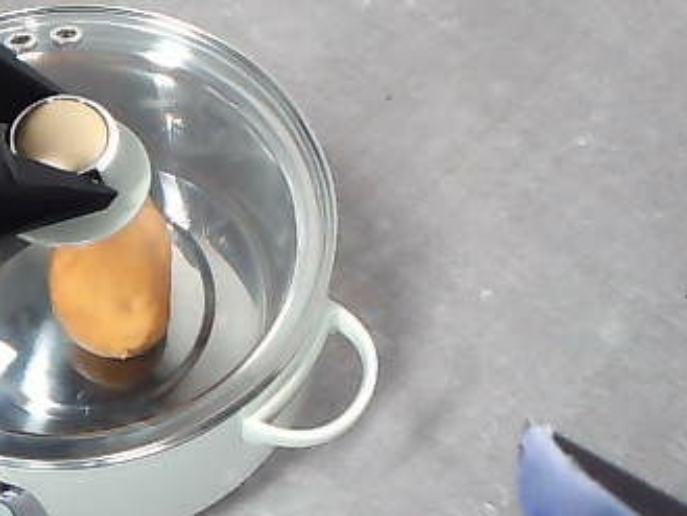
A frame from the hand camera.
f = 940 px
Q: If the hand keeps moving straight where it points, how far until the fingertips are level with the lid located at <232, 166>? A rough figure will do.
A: 36 cm
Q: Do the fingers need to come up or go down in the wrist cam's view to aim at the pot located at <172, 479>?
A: Down
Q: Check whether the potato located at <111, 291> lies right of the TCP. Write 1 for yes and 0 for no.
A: 0
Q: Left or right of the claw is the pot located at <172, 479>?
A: Left
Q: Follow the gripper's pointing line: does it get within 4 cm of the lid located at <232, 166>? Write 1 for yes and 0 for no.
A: 0
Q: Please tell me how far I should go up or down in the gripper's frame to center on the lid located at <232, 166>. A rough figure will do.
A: Down 6 cm
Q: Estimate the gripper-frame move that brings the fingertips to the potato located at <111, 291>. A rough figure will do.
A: Left 5 cm, down 10 cm, forward 30 cm
